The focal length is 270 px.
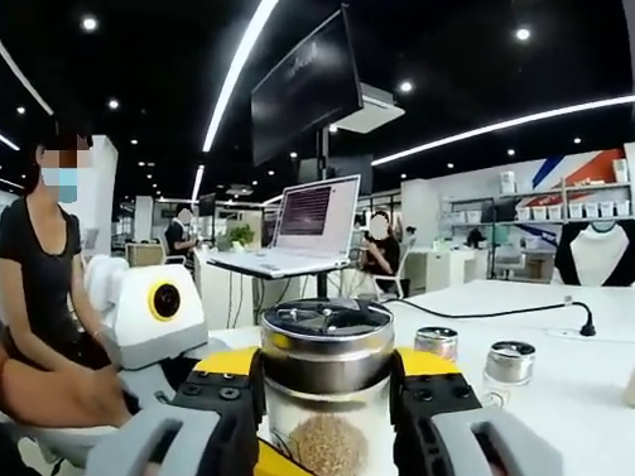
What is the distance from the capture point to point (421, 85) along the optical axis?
9.571ft

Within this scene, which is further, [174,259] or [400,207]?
[400,207]

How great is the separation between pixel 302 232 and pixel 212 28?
8.440 ft

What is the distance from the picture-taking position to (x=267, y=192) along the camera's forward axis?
5.738 m

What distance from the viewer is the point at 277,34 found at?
2187 millimetres

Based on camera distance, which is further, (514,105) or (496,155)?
(496,155)

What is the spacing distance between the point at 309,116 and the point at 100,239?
4.468 meters

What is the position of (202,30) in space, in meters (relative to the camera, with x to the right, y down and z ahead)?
(-1.210, -2.110, 1.938)

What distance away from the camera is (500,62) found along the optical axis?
2.053 meters

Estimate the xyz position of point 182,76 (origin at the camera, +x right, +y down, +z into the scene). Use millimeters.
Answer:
(-1767, -2061, 2659)

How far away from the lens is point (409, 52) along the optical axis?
2.320 m

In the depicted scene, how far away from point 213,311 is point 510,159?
5.534 metres

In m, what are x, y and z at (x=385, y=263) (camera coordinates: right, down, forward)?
(0.633, 0.237, 2.427)

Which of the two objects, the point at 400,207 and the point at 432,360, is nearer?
the point at 432,360

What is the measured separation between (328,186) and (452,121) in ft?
13.108

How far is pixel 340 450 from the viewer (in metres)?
0.081

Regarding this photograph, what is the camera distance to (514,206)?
9.594ft

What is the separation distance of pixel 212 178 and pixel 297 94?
5.602 m

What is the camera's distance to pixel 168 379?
5.37 inches

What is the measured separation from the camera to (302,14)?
6.229 feet

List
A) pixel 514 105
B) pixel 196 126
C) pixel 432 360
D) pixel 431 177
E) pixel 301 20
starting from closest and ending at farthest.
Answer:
pixel 432 360 → pixel 301 20 → pixel 514 105 → pixel 196 126 → pixel 431 177

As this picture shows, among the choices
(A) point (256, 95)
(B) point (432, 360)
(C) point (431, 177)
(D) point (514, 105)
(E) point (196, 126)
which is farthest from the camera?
(C) point (431, 177)

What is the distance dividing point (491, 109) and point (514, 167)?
5.873 feet
